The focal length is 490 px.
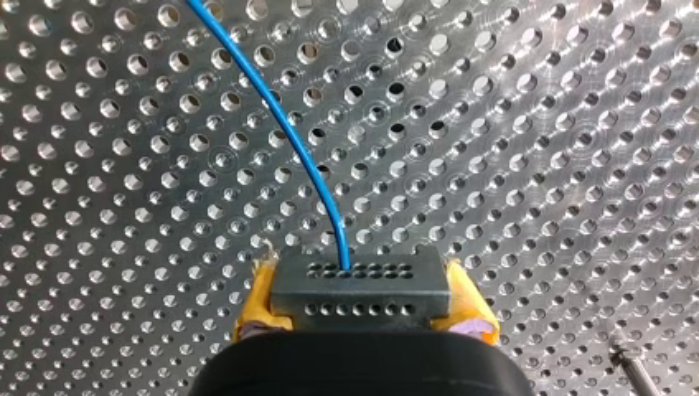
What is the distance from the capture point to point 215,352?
0.325 m

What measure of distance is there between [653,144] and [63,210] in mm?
310

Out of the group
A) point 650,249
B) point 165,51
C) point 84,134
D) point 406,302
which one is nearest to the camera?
point 406,302

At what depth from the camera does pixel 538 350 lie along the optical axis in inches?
12.35

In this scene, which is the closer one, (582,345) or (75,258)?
(75,258)

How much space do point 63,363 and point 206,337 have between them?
0.349 ft

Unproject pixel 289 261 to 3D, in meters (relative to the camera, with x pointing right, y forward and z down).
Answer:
(-0.016, 0.125, 0.013)

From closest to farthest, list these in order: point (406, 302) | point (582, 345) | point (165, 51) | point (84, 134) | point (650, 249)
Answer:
point (406, 302)
point (165, 51)
point (84, 134)
point (650, 249)
point (582, 345)

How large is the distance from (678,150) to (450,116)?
115 mm

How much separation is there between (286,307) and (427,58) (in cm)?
15.4

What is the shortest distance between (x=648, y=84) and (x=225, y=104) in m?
0.200

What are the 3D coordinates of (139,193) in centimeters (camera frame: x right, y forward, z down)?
(-11.4, 26.7, -1.0)

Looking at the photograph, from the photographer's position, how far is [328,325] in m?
0.116

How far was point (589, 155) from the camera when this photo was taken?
24.8cm

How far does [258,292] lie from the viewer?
12.3 centimetres

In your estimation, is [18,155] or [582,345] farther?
[582,345]

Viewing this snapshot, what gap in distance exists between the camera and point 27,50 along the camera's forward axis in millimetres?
232

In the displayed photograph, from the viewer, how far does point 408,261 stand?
0.124 meters

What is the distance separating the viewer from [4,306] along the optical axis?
1.017 feet

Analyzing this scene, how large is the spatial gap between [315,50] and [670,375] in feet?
0.985

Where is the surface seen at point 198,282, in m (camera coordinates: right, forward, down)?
(-0.091, 0.296, 0.042)

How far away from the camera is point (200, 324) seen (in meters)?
0.312

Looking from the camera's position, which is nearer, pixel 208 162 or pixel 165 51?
pixel 165 51
